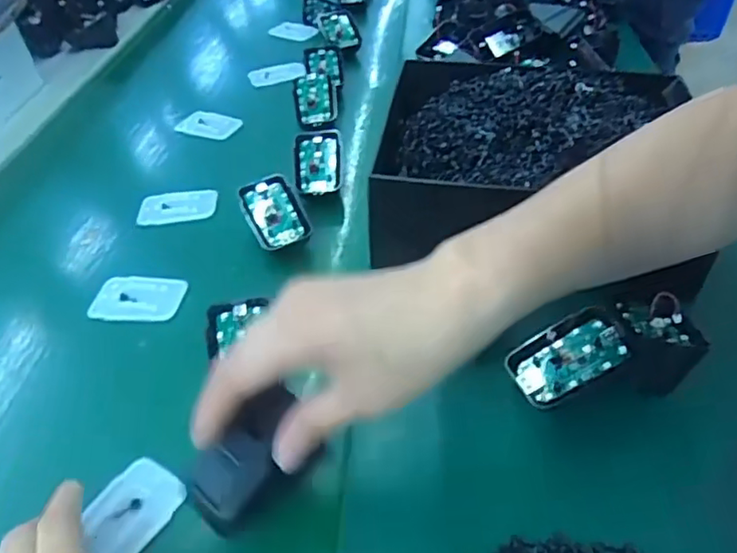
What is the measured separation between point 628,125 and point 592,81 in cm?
7.3

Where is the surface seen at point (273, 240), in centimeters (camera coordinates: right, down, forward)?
(-7.4, -2.9, 46.2)

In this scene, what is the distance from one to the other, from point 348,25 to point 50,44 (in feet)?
1.377

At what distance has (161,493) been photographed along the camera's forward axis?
332 millimetres

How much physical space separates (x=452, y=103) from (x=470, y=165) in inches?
2.97

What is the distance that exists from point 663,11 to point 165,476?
37.44 inches

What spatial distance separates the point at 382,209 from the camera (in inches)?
15.80

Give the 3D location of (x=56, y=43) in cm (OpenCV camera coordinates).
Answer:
(-43.3, -32.4, 80.7)

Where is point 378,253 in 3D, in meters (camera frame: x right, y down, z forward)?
(0.007, -0.017, 0.426)

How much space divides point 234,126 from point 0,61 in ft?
0.911

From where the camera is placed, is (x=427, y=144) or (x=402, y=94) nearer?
(x=427, y=144)

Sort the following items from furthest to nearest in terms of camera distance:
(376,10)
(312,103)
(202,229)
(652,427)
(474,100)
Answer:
(376,10), (312,103), (202,229), (474,100), (652,427)

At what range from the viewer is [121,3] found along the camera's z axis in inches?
35.78

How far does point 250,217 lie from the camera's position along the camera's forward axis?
468 mm

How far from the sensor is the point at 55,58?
2.549ft

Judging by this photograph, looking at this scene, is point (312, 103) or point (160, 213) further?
point (312, 103)

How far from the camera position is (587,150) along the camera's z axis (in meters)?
0.413

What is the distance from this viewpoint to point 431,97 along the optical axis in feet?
1.604

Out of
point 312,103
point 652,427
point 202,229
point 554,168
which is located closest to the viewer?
point 652,427

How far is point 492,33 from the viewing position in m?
0.627

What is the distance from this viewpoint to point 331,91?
2.021 feet

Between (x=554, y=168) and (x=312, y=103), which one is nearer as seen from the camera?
(x=554, y=168)

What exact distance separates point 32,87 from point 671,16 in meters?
0.916
